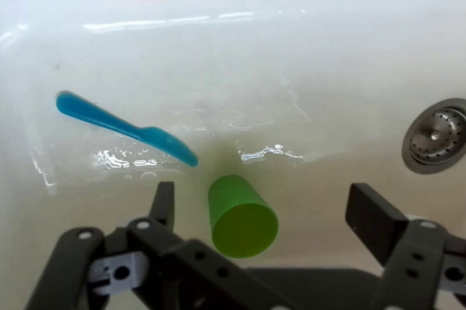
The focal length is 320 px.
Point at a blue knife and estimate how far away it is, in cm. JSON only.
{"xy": [128, 128], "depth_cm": 36.9}
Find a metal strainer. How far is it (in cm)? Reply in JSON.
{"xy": [438, 135], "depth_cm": 43.5}
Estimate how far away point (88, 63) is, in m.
0.335
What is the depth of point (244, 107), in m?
0.380
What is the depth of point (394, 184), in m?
0.458
